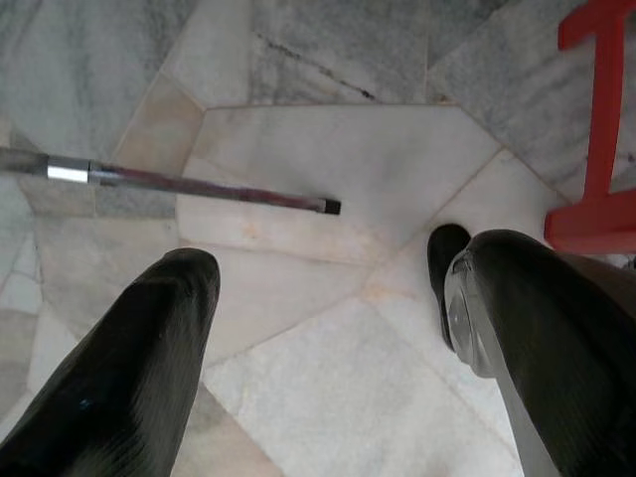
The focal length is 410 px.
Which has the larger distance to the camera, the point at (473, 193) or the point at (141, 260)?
The point at (141, 260).
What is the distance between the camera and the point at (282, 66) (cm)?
Roughly 65.4 cm.
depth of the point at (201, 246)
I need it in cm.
Roughly 70.5 cm.
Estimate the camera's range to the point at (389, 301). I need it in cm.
Roughly 64.5 cm.
